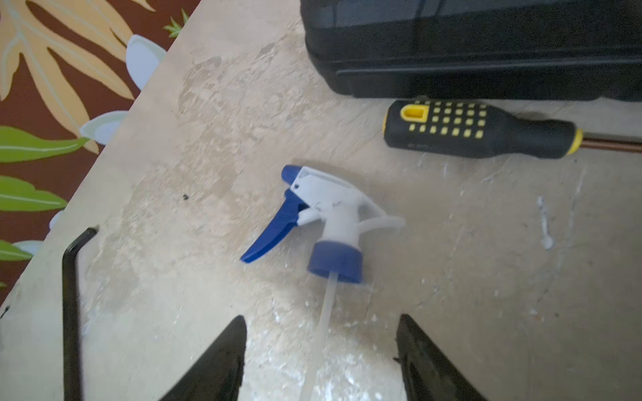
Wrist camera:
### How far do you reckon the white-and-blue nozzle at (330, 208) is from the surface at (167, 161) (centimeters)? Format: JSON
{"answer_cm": 19.7}

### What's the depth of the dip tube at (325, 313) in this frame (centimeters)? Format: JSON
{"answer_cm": 14.1}

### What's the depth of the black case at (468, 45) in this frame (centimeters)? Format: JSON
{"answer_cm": 10.9}

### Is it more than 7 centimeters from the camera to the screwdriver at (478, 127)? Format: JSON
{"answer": true}

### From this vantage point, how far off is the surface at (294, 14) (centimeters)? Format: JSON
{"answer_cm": 23.9}

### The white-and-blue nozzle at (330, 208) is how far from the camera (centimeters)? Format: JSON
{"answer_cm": 14.2}

